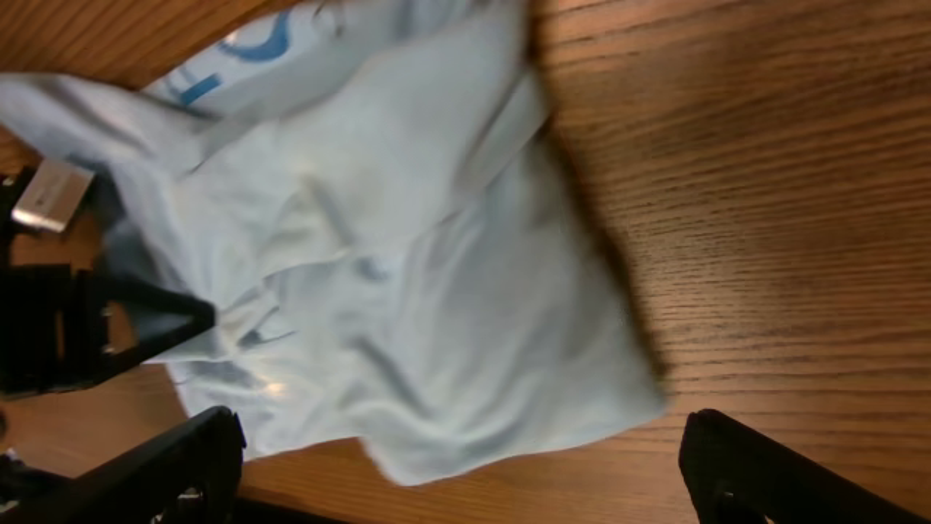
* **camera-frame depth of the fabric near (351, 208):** 23 cm
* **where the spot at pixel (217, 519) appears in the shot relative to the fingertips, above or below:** below
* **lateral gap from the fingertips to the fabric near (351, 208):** 5 cm left
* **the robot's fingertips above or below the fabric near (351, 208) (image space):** below
